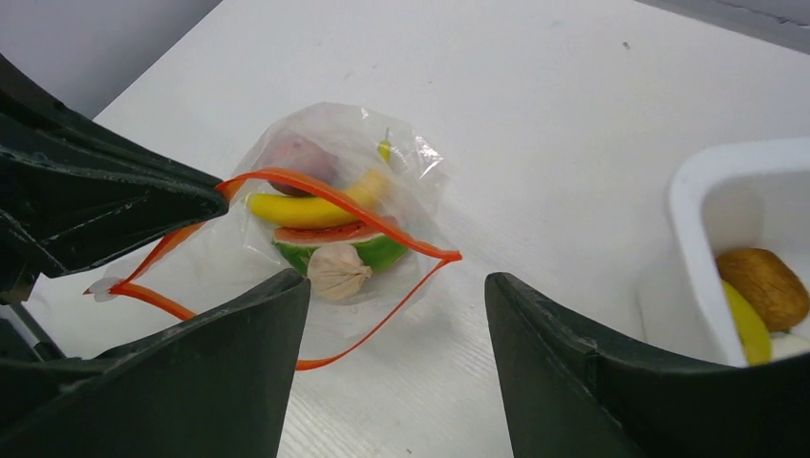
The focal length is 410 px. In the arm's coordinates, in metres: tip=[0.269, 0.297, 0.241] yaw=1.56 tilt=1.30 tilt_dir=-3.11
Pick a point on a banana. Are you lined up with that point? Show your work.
Banana: at (290, 212)
Spot straight below the gripper: (438, 357)
Offset right in the picture: about -0.120 m
Offset up in the picture: about 0.116 m
Picture right, in the arm's axes = (cos(yaw), sin(yaw)) = (cos(1.56), sin(1.56)) = (0.011, 1.000)
Picture up, in the arm's axes = (-sin(yaw), cos(yaw)) = (-1.000, 0.011)
Move = offset right * picture right + offset up * picture up = -0.120 * (0.011, 1.000) + 0.116 * (-1.000, 0.011) = (-0.117, -0.119) m
Target = tip + move = (0.269, 0.297) + (-0.117, -0.119) = (0.152, 0.178) m
Length of the move = sqrt((-0.117)^2 + (-0.119)^2) = 0.167 m
Lined up (within 0.02 m)? 0.167 >= 0.02, so no
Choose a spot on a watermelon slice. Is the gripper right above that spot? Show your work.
Watermelon slice: at (296, 242)
Spot straight below the gripper: (438, 357)
Offset right in the picture: about -0.117 m
Offset up in the picture: about 0.092 m
Picture right, in the arm's axes = (cos(yaw), sin(yaw)) = (cos(1.56), sin(1.56)) = (0.011, 1.000)
Picture up, in the arm's axes = (-sin(yaw), cos(yaw)) = (-1.000, 0.011)
Move = offset right * picture right + offset up * picture up = -0.117 * (0.011, 1.000) + 0.092 * (-1.000, 0.011) = (-0.093, -0.116) m
Target = tip + move = (0.269, 0.297) + (-0.093, -0.116) = (0.176, 0.181) m
Length of the move = sqrt((-0.093)^2 + (-0.116)^2) = 0.149 m
Lined up (within 0.02 m)? 0.149 >= 0.02, so no
